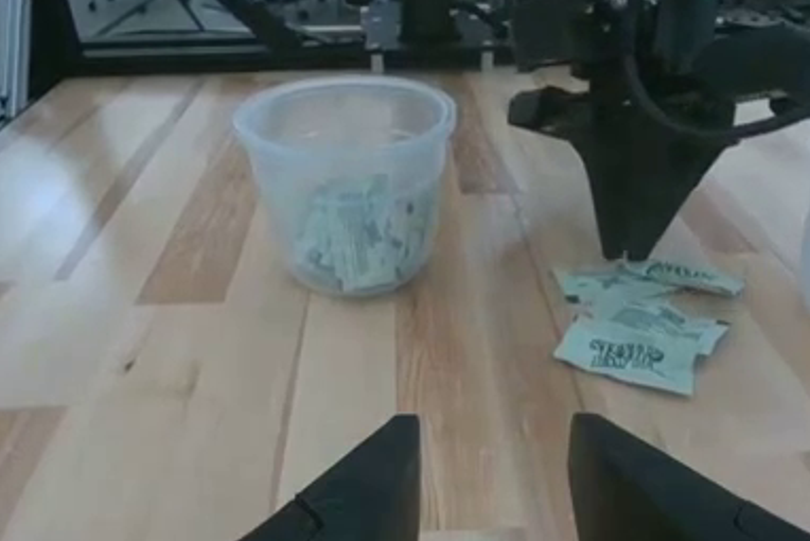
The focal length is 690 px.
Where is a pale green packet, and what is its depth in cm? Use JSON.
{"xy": [643, 359], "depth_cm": 30.9}
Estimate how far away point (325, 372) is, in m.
0.31
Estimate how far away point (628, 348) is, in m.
0.32
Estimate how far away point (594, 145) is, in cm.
36.1
